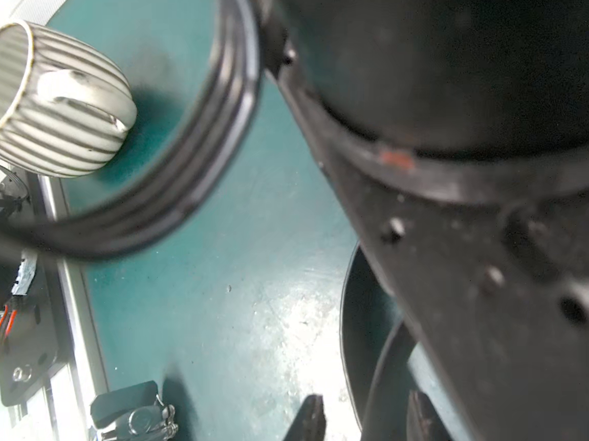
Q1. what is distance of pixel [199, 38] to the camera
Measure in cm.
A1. 31.3cm.

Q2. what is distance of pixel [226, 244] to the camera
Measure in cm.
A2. 24.5cm.

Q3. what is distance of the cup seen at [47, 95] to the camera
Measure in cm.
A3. 26.3cm.

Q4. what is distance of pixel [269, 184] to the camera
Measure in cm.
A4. 23.7cm.

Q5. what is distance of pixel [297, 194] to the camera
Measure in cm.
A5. 22.4cm.

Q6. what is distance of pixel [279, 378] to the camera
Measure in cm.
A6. 20.2cm.

